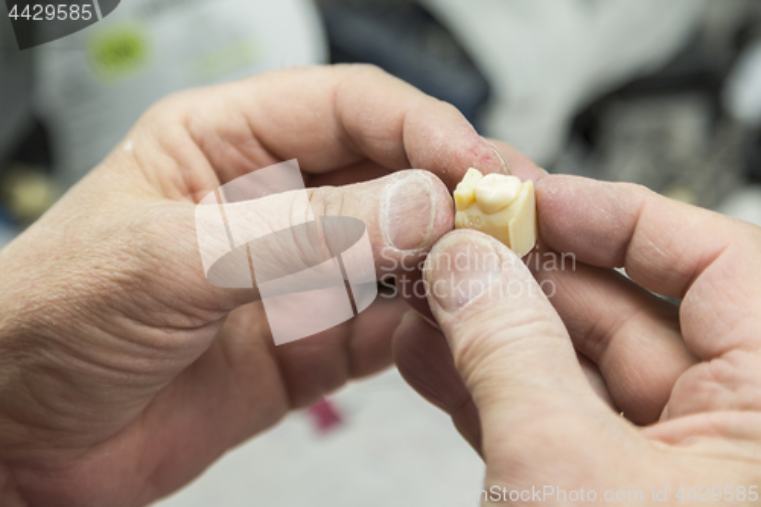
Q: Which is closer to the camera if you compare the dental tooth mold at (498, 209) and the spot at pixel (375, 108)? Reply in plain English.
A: Out of the dental tooth mold at (498, 209) and the spot at pixel (375, 108), closest to the camera is the dental tooth mold at (498, 209).
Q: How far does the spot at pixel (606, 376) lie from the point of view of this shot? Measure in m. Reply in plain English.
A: The spot at pixel (606, 376) appears at a camera distance of 0.197 m.
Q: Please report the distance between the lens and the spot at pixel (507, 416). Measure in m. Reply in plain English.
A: The distance from the camera to the spot at pixel (507, 416) comes out to 0.147 m.
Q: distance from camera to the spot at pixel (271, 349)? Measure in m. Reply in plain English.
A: The depth of the spot at pixel (271, 349) is 0.245 m.
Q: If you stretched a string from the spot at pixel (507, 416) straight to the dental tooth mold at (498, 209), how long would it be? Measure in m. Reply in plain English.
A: The direct distance between the spot at pixel (507, 416) and the dental tooth mold at (498, 209) works out to 0.045 m.
